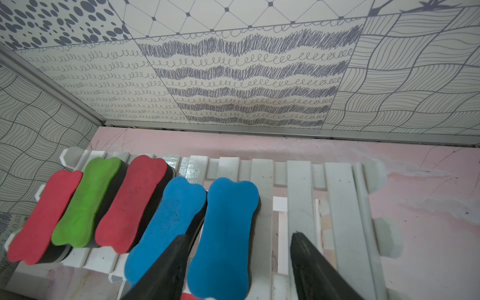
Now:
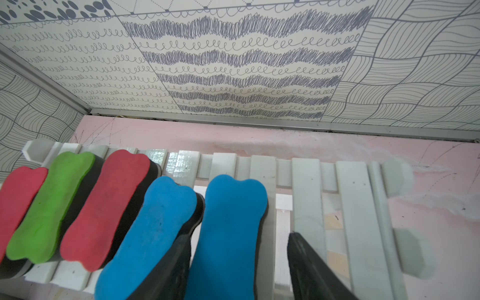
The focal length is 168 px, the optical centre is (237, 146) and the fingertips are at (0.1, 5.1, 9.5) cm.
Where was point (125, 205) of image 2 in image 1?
[147, 200]
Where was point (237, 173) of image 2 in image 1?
[239, 174]
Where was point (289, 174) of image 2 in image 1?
[284, 174]
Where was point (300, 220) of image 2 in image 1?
[294, 212]
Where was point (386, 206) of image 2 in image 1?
[366, 200]
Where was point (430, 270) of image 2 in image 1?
[398, 249]
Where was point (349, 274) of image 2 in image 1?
[335, 256]
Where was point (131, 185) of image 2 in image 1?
[152, 184]
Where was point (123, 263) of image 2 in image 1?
[146, 246]
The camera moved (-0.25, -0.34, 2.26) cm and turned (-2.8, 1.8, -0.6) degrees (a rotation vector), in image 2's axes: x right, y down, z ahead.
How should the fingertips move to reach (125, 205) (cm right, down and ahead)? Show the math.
Match in image 1: (147, 200)
Lens distortion: small
With the camera's turn undone = (147, 200) rotated by (2.8, -1.8, 0.6) degrees = (141, 191)
Shift in x = 141 - 125 = 16 px
Pixels from centre = 141 - 237 = -96 px
Depth = (focal length · move right - pixels from centre · move ahead) / shift = (168 · (-0.25) - (-96) · 2.26) / 16 = (-42 - (-216.96)) / 16 = 174.96 / 16 = 10.9 cm
Right of the camera ≈ -7.3 cm
Down from the camera ≈ 3.5 cm
Offset = (right, down, depth) - fingertips = (-7.3, 3.5, 10.9) - (0.1, 5.1, 9.5) = (-7.4, -1.6, 1.4) cm
Would closing now pinch that exact spot? no
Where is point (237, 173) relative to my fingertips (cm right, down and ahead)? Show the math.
Match in image 1: (239, 174)
Lens distortion: small
With the camera's turn undone = (239, 174) rotated by (2.8, -1.8, 0.6) degrees = (233, 166)
Shift in y = 166 - 173 = -7 px, too small to triangulate
Estimated depth ≈ 13.2 cm
Right of the camera ≈ 0.0 cm
Down from the camera ≈ 1.9 cm
Offset = (right, down, depth) - fingertips = (0.0, 1.9, 13.2) - (0.1, 5.1, 9.5) = (-0.1, -3.2, 3.7) cm
Would closing now pinch that exact spot? no
